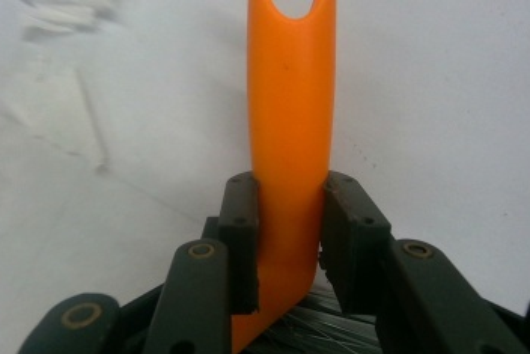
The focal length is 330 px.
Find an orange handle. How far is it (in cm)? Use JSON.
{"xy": [289, 42], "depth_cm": 7.9}
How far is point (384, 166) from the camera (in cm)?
13.6
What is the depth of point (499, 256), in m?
0.130
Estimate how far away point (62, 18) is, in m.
0.152
